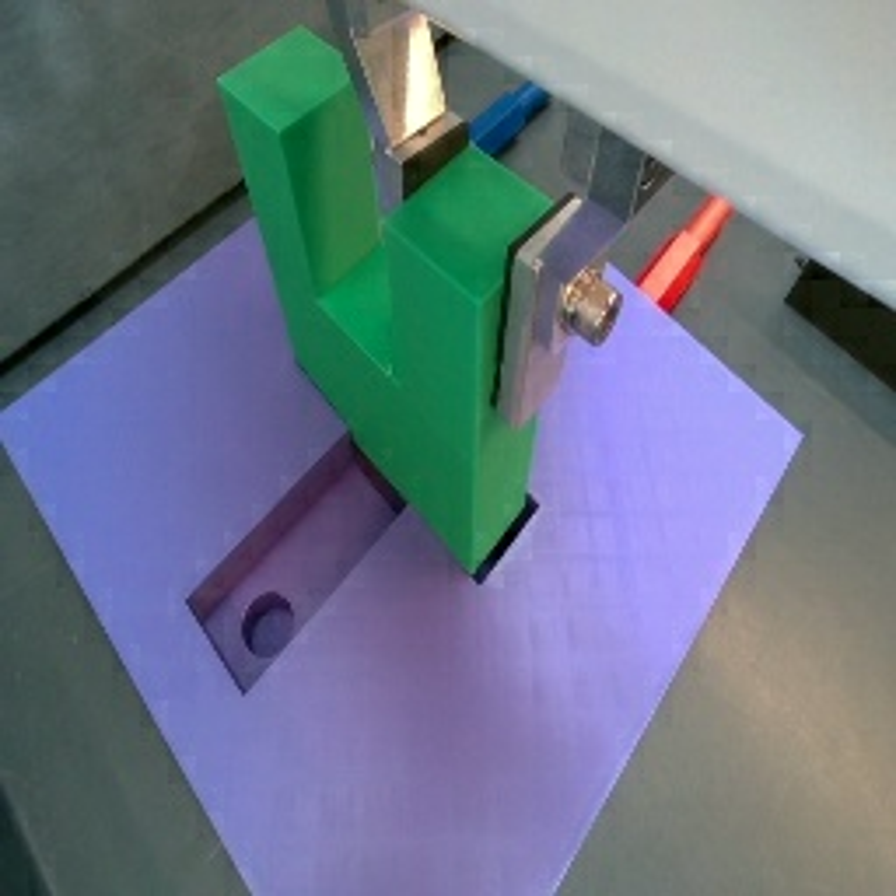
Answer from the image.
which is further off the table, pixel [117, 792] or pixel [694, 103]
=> Pixel [694, 103].
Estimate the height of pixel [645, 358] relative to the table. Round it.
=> ~5 cm.
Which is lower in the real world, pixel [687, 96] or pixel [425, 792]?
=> Pixel [425, 792].
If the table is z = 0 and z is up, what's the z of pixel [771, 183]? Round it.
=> ~20 cm.
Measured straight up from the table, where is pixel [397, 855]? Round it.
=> ~5 cm.
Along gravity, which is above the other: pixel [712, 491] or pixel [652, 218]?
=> Pixel [712, 491].
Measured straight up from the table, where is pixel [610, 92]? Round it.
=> ~19 cm.
